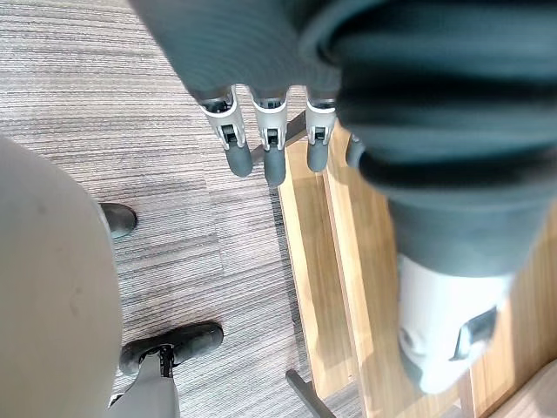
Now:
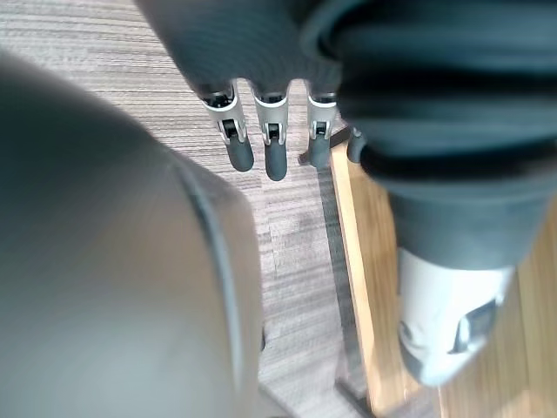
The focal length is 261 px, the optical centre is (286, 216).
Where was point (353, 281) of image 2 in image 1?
[297, 279]
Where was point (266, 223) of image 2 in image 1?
[212, 224]
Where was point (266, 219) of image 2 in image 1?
[212, 219]
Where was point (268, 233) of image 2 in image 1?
[214, 234]
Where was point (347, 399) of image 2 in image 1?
[298, 389]
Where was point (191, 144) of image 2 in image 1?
[128, 146]
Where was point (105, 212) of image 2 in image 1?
out of view
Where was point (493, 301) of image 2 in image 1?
on the gripper
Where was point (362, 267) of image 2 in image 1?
[305, 265]
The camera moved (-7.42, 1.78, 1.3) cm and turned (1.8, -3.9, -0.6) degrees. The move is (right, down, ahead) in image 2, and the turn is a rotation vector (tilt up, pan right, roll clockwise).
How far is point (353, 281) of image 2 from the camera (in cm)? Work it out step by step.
Same point in image 1: (297, 279)
Lens distortion: small
Corrected for the turn = (297, 279) rotated by (-1.8, 3.9, 0.6) degrees = (314, 288)
Disparity in x = 314 - 353 = -39 px
Pixels from centre = 314 - 286 = 28 px
Depth = (focal length * move right - pixels from centre * move ahead) / disparity = (261 * (-7.42) - 28 * 1.3) / (-39) = (-1936.62 - 36.4) / (-39) = -1973.02 / (-39) = 50.6 cm
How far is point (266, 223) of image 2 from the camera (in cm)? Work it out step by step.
Same point in image 1: (212, 224)
Lens distortion: small
Corrected for the turn = (212, 224) rotated by (-1.8, 3.9, 0.6) degrees = (231, 231)
Disparity in x = 231 - 266 = -35 px
Pixels from centre = 231 - 286 = -55 px
Depth = (focal length * move right - pixels from centre * move ahead) / disparity = (261 * (-7.42) - (-55) * 1.3) / (-35) = (-1936.62 - (-71.5)) / (-35) = -1865.12 / (-35) = 53.3 cm
